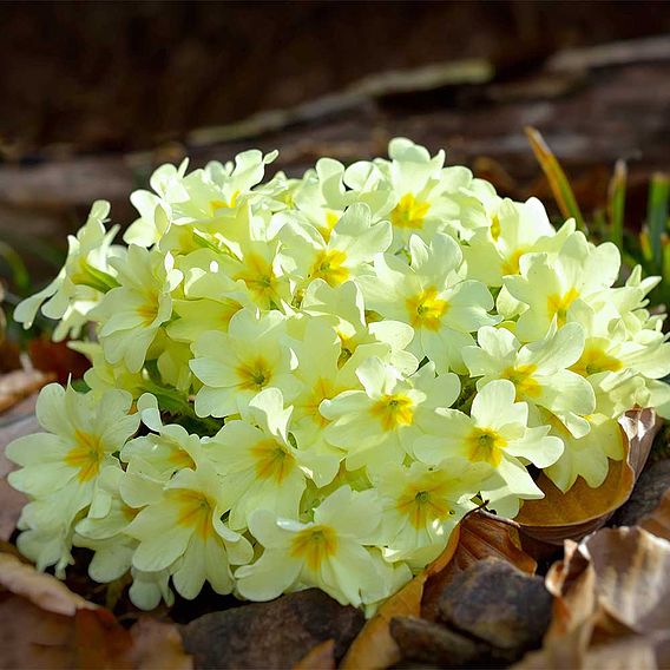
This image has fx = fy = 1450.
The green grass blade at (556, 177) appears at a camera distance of 511mm.
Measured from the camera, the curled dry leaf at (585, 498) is 362mm away.
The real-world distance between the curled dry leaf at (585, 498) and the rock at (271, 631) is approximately 85mm.
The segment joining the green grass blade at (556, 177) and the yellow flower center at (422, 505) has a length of 203mm.
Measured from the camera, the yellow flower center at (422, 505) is 341mm away.
